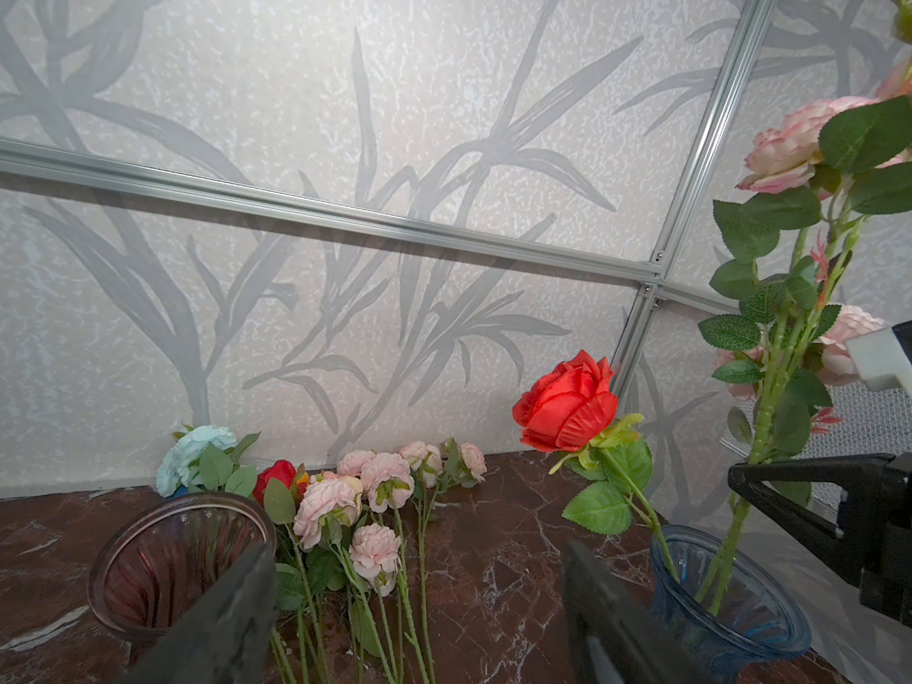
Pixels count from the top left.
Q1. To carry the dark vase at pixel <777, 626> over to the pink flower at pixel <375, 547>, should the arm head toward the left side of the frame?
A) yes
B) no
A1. A

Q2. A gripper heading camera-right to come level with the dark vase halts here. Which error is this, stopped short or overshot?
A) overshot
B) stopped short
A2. B

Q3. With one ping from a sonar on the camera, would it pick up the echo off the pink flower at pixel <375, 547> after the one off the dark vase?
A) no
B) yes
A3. B

